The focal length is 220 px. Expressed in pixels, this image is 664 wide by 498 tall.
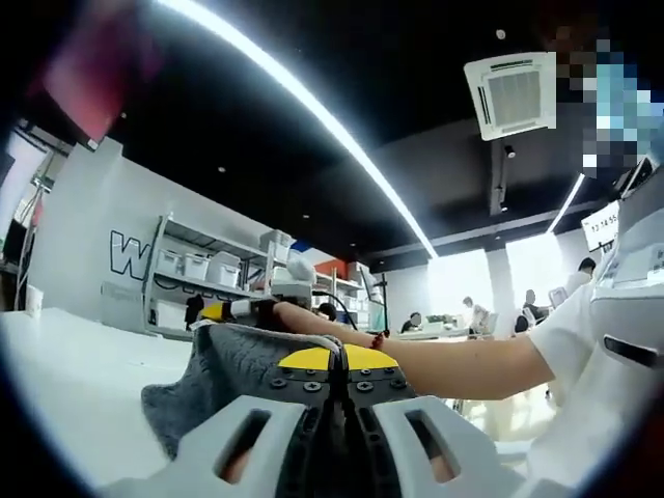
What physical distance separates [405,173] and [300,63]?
2.115 m

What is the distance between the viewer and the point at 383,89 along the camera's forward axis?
5.985ft

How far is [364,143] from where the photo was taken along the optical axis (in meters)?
2.532

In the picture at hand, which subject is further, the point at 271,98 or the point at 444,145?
the point at 444,145

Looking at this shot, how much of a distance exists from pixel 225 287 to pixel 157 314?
86.9 centimetres

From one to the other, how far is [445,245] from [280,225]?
4130mm

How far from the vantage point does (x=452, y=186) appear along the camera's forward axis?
3.189 m

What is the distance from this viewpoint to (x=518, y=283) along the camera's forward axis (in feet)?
13.984

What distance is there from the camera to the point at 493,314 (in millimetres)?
2775

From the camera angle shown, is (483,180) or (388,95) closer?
(388,95)

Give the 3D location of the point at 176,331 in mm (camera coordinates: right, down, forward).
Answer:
(-1555, 826, 1626)

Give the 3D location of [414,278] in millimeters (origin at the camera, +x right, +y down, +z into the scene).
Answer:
(2297, 900, 6033)

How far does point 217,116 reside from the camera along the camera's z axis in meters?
1.821

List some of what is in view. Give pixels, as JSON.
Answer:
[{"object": "dark grey towel", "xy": [218, 365]}, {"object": "white table", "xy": [73, 363]}]

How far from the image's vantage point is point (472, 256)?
528.4 cm

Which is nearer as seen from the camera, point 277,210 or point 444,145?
point 444,145

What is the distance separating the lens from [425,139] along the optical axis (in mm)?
2389

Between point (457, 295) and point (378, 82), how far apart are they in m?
5.368
